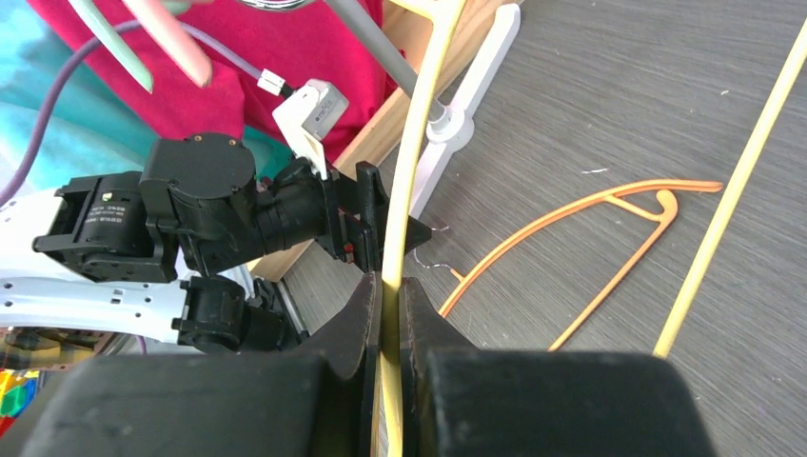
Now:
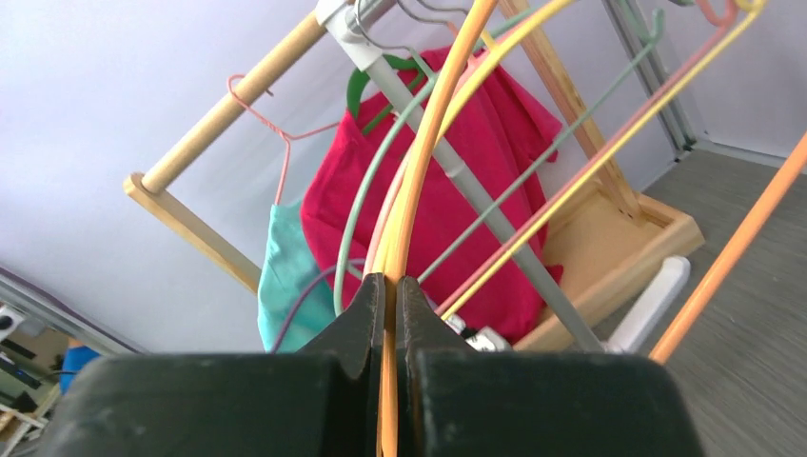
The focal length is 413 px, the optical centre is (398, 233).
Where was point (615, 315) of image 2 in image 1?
[456, 79]
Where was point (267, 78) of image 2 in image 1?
out of view
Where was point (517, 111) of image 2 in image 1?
out of view
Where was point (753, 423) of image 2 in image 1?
[572, 136]
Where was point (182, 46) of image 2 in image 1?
out of view
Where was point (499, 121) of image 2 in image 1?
out of view
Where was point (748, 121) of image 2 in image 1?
out of view
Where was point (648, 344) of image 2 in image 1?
[486, 98]
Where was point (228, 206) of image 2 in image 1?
out of view
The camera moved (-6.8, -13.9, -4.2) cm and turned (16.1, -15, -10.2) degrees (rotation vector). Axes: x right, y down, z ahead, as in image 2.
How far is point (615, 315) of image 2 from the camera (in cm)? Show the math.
In image 1: (456, 79)
Lens distortion: small
With the camera's turn undone = (456, 79) rotated by (-16.1, 15, 10.2) degrees = (584, 217)
Parallax in y = 217 - 315 = -98 px
Pixels from centre = 217 - 233 = -16 px
Depth = (focal length * move down - pixels from centre * move ahead) / parallax = (413 * (-13.9) - (-16) * (-4.2)) / (-98) = (-5740.7 - 67.2) / (-98) = -5807.9 / (-98) = 59.3 cm
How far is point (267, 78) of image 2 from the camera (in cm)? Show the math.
In image 1: out of view, so can't triangulate
Depth ≈ 50.2 cm
